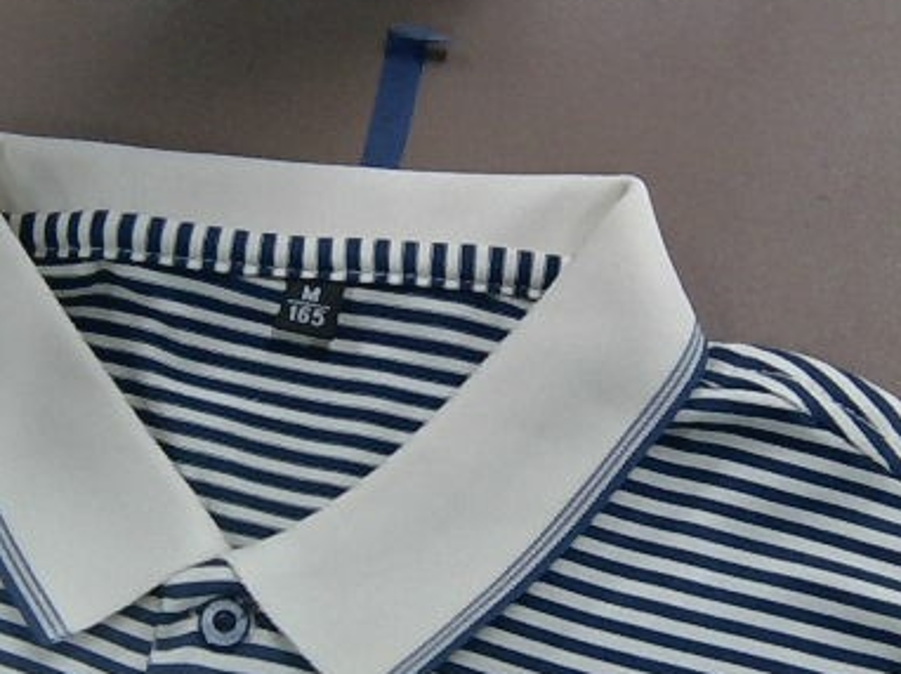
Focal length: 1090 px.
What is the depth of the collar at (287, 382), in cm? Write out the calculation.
Actual size ≈ 10.7 cm
Endpoints: (271, 618), (302, 165)
Size in pixels = √((302 − 271)² + (618 − 165)²) = 454 px
Depth = focal length × actual size / size in pixels = 1090 × 10.7 / 454 = 25.7 cm
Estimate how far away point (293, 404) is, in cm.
25.6
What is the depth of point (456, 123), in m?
0.269
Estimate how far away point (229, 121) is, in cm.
27.2
